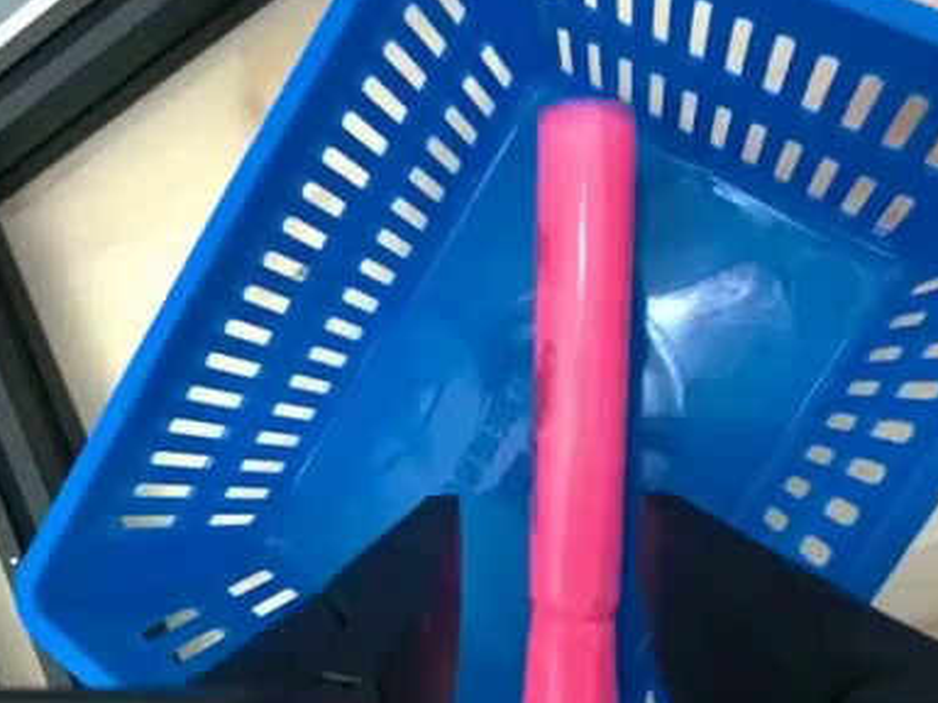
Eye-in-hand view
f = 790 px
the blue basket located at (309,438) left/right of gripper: Left.
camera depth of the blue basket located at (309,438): 17.5 centimeters.
